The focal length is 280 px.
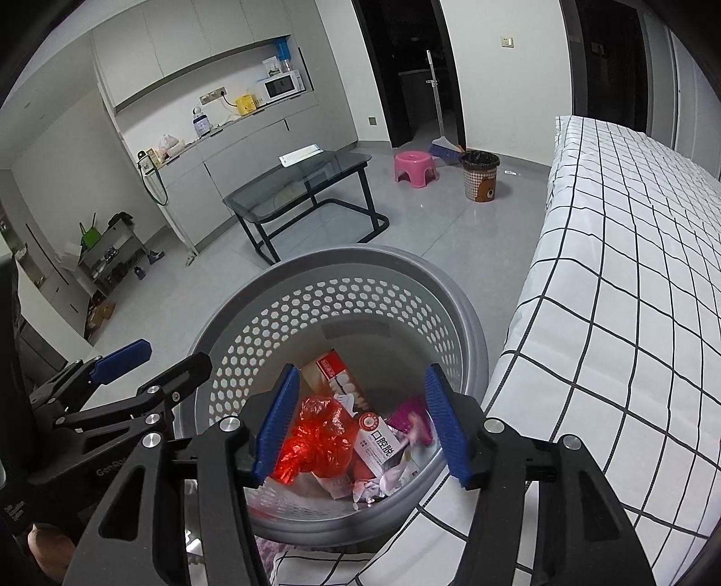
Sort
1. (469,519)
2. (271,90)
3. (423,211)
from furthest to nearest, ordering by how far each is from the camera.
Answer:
1. (271,90)
2. (423,211)
3. (469,519)

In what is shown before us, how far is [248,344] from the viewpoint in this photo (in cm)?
29.9

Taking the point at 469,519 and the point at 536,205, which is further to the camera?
the point at 536,205

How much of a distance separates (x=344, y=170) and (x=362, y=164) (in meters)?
0.104

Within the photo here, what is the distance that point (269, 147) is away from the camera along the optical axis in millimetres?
2052

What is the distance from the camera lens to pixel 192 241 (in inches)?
76.47

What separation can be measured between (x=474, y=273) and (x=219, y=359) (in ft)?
3.794

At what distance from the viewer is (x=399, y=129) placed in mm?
2409

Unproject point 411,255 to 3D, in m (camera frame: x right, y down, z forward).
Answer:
(0.044, -0.047, 0.242)

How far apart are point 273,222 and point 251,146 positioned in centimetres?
78.2

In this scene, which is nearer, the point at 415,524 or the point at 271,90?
the point at 415,524

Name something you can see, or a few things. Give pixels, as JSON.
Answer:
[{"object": "white checked cover", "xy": [631, 271]}]

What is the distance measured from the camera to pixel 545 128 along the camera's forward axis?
1.409 metres

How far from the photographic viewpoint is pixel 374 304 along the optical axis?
1.034 ft

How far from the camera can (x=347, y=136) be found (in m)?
2.601

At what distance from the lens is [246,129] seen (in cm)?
182.4

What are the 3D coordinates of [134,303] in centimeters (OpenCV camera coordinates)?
(-206.7, -3.6, 188.2)

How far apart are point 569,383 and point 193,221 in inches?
94.92
